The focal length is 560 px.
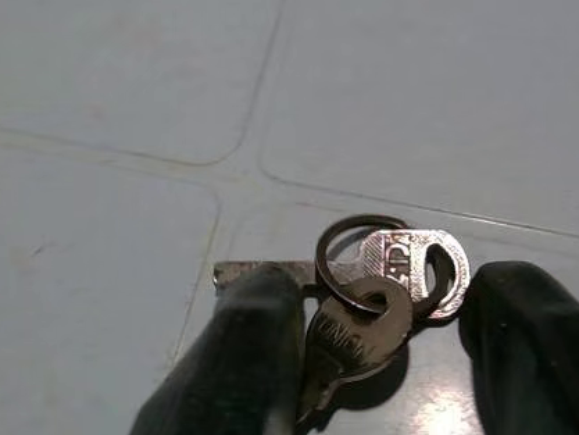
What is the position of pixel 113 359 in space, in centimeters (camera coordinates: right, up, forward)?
(-3.3, -2.7, 10.9)

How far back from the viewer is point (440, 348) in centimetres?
10.3

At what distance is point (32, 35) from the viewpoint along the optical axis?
17.8 cm

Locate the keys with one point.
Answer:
(376, 288)

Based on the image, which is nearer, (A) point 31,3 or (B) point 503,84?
(B) point 503,84

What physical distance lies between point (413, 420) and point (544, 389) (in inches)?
1.09

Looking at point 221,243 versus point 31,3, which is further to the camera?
point 31,3

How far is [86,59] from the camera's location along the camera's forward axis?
0.167m

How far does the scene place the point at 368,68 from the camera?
148mm

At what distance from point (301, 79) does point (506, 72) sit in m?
0.052

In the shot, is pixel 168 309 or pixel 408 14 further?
pixel 408 14

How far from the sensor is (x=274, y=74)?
152 mm

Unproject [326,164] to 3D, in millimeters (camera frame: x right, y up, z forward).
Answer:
(9, 12, 131)

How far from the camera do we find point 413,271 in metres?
0.111

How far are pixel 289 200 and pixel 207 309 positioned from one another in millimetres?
30

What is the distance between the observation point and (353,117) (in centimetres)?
13.9

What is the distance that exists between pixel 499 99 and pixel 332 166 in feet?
0.148

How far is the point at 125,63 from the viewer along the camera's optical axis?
16.3 cm
